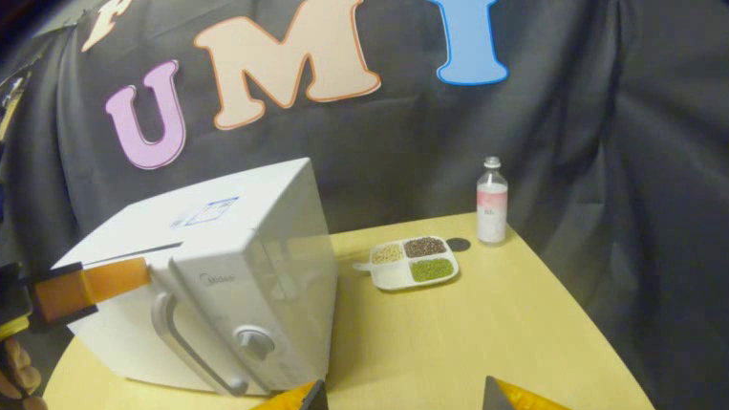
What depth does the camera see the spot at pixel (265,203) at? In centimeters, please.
approx. 30.6 cm

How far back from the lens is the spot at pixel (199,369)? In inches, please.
approx. 9.1 in

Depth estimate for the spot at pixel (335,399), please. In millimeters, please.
approx. 296 mm

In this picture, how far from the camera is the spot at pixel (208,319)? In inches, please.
approx. 10.0 in

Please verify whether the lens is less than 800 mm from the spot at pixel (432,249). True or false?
true

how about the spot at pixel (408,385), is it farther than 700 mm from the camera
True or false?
false

